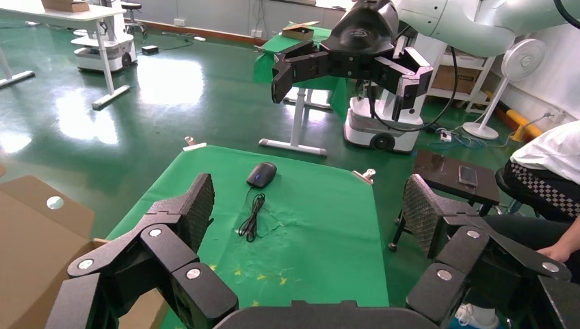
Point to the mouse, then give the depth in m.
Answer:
(262, 173), 0.789 m

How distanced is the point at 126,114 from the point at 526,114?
11.978ft

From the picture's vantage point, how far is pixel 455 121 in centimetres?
291.8

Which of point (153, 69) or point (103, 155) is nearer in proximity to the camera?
point (103, 155)

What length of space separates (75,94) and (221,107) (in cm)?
127.8

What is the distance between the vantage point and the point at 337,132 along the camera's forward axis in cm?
247.5

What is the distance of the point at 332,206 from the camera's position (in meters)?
0.727

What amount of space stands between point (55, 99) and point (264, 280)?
2.828 m

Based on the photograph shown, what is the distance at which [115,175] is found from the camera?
1845 mm

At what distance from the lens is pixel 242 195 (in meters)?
0.741

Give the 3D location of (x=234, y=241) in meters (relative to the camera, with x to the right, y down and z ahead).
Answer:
(-0.109, 0.166, 0.631)

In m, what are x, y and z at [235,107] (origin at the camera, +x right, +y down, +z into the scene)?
(-0.444, -0.501, 2.597)

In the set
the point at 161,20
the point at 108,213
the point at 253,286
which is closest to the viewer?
the point at 253,286

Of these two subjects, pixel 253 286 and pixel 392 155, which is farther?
pixel 392 155

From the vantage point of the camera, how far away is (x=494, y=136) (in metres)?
2.717

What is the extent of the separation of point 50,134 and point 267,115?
158.5 centimetres

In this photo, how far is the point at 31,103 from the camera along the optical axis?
8.033ft

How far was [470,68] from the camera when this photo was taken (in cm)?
309.8
